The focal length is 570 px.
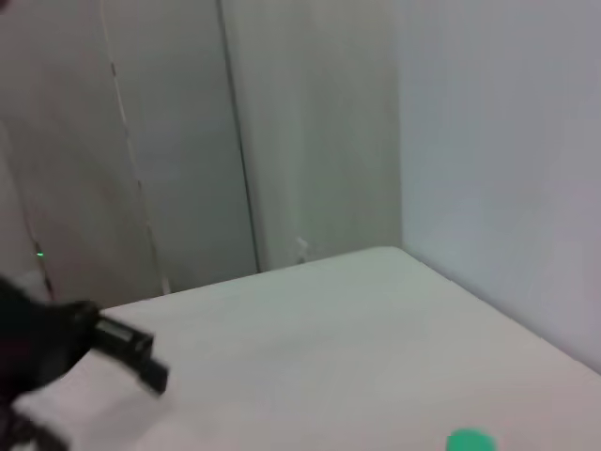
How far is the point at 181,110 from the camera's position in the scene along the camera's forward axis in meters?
1.979

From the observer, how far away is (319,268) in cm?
75.6

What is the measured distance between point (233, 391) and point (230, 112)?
5.255 feet

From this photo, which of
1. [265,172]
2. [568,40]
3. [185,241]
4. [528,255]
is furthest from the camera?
[185,241]

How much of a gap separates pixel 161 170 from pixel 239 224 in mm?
346

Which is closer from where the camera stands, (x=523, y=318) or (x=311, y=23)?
(x=523, y=318)

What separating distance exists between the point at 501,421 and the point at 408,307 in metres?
0.198

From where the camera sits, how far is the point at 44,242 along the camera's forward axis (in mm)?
2030

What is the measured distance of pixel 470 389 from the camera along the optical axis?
494 mm

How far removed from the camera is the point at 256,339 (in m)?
0.605

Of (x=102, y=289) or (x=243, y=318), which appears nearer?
(x=243, y=318)

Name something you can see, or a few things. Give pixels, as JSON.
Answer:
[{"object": "green cap", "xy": [470, 440]}]

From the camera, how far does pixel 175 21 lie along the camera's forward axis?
74.05 inches

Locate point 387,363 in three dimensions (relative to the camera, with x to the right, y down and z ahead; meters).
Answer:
(0.077, 0.130, 0.543)

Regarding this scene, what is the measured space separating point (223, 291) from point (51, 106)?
1.464 metres

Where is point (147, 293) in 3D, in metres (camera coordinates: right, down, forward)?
(-0.606, 0.254, 2.177)

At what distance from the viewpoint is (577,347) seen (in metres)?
0.514

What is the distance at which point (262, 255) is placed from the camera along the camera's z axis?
6.929 ft
